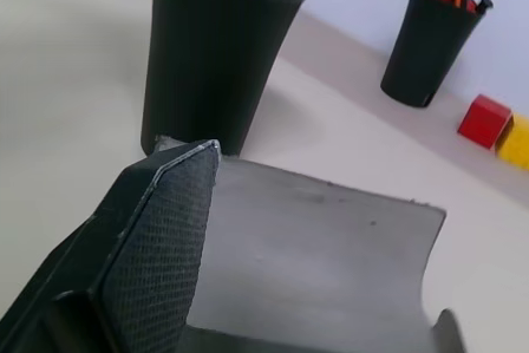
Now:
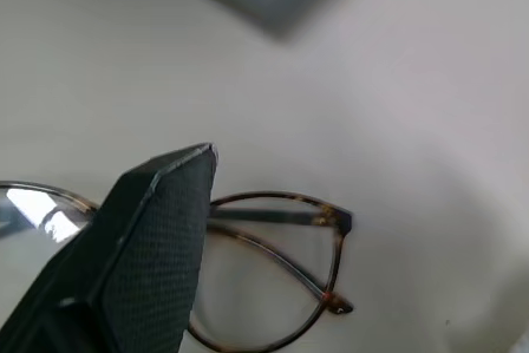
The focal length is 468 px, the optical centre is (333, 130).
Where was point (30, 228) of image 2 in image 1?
out of view
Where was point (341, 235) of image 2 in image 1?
out of view
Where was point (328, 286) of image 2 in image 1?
out of view
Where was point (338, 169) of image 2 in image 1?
out of view
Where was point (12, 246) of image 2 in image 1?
out of view
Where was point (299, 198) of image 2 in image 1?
out of view
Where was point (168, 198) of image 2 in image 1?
on the gripper
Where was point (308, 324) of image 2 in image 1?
out of view
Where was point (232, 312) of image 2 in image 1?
out of view
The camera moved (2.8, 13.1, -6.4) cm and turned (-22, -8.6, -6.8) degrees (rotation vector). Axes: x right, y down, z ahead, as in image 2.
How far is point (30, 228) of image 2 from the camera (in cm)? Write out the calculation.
Match in image 1: out of view, so can't triangulate
Estimated depth ≈ 13.7 cm
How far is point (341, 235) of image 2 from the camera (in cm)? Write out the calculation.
Match in image 1: out of view, so can't triangulate
Estimated depth ≈ 16.6 cm
